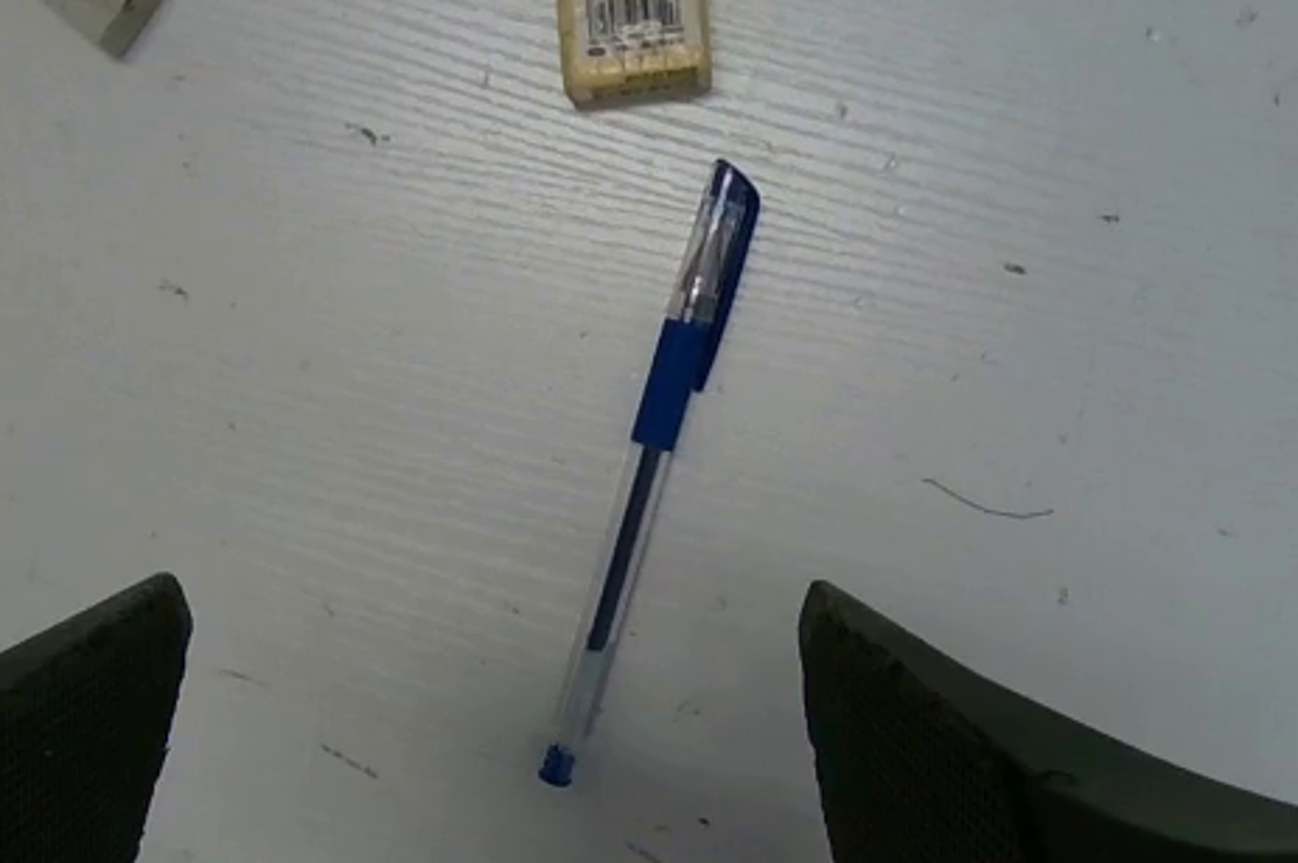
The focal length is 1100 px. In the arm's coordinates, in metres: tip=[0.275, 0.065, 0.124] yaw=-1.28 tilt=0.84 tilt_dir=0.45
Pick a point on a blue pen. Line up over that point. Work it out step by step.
Blue pen: at (693, 326)
Going straight down, the gripper lands at: (591, 524)
Offset right in the picture ≈ 0.023 m
Offset up in the picture ≈ 0.045 m
Picture right, in the arm's axes = (cos(yaw), sin(yaw)) = (cos(-1.28), sin(-1.28)) = (0.287, -0.958)
Picture up, in the arm's axes = (-sin(yaw), cos(yaw)) = (0.958, 0.287)
Move = offset right × picture right + offset up × picture up = 0.023 × (0.287, -0.958) + 0.045 × (0.958, 0.287) = (0.050, -0.009) m
New position = tip + move = (0.275, 0.065) + (0.050, -0.009) = (0.325, 0.056) m
Distance to move = √(0.050² + (-0.009)²) = 0.051 m
Lined up before the move (within 0.02 m)? 0.051 ≥ 0.02, so no
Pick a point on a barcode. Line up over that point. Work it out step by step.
Barcode: at (643, 15)
Going straight down, the gripper lands at: (591, 524)
Offset right in the picture ≈ 0.012 m
Offset up in the picture ≈ 0.112 m
Picture right, in the arm's axes = (cos(yaw), sin(yaw)) = (cos(-1.28), sin(-1.28)) = (0.287, -0.958)
Picture up, in the arm's axes = (-sin(yaw), cos(yaw)) = (0.958, 0.287)
Move = offset right × picture right + offset up × picture up = 0.012 × (0.287, -0.958) + 0.112 × (0.958, 0.287) = (0.111, 0.021) m
New position = tip + move = (0.275, 0.065) + (0.111, 0.021) = (0.386, 0.086) m
Distance to move = √(0.111² + 0.021²) = 0.113 m
Lined up before the move (within 0.02 m)? 0.113 ≥ 0.02, so no
